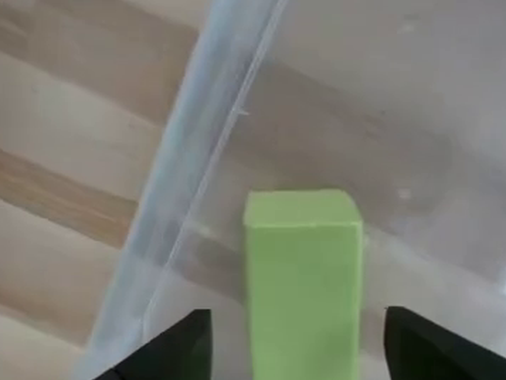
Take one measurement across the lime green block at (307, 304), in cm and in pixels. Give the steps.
True size ≈ 3.1 cm
Edge pixels: (246, 307), (360, 302)
Size in pixels = √((360 − 246)² + (307 − 302)²) = 114 px
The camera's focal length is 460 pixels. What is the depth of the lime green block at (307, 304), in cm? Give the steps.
Depth = focal length × true size / size in pixels = 460 × 3.1 / 114 = 12.5 cm
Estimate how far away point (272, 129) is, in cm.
14.1
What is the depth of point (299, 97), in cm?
13.7
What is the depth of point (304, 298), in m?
0.125
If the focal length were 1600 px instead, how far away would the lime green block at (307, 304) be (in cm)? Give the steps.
Depth = focal length × true size / size in pixels = 1600 × 3.1 / 114 = 43.5 cm
